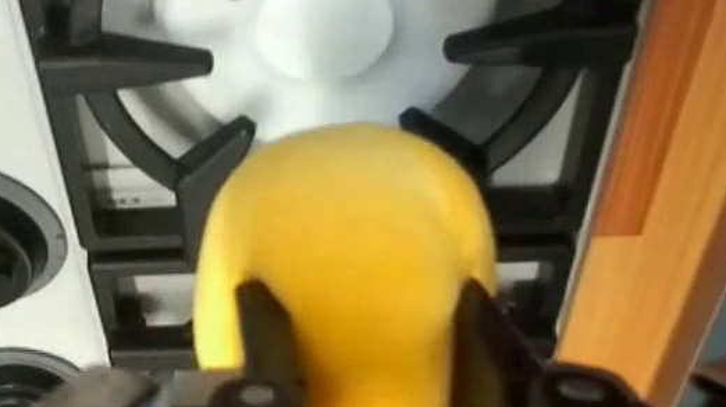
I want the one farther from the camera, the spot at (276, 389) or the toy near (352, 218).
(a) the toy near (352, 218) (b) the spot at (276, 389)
(a) the toy near (352, 218)
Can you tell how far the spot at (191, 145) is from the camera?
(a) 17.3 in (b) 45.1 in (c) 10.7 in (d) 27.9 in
(c) 10.7 in
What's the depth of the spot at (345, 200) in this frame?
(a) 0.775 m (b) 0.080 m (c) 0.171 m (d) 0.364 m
(c) 0.171 m
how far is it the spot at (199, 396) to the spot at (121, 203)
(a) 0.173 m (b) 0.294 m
(a) 0.173 m
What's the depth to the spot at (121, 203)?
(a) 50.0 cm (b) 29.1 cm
(b) 29.1 cm
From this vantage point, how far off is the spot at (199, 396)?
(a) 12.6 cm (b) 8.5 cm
(a) 12.6 cm
